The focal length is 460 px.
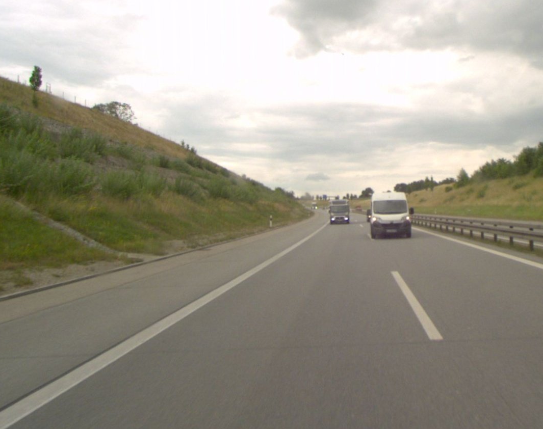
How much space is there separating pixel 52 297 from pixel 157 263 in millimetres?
5854

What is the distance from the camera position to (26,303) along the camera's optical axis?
10.5 m

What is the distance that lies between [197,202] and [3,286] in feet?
85.9

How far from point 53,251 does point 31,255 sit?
0.74 meters

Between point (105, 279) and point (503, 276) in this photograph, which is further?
point (105, 279)

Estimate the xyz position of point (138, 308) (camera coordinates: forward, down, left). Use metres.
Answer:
(9.06, 1.70, 2.23)

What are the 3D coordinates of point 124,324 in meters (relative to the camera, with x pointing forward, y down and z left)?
(7.91, 1.72, 2.16)

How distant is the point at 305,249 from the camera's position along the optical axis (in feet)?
64.1

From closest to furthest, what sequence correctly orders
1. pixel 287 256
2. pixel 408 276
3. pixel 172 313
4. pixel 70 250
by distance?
pixel 172 313 < pixel 408 276 < pixel 70 250 < pixel 287 256

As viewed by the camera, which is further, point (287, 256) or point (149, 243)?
point (149, 243)

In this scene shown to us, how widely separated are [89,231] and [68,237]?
67.0 inches

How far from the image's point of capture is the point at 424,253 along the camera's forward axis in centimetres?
1550

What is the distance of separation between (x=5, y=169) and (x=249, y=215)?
86.2 feet

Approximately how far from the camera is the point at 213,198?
4428cm

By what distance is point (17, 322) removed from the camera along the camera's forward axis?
8613 millimetres

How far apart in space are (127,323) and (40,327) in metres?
1.35

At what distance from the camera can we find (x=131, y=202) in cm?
2660

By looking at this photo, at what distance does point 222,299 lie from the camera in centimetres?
938

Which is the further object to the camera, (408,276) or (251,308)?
(408,276)

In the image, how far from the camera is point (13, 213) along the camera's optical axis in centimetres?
1670

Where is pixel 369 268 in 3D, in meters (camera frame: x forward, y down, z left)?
(12.54, 1.50, -2.81)

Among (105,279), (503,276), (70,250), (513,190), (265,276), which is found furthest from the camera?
(513,190)

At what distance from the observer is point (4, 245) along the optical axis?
14354 mm
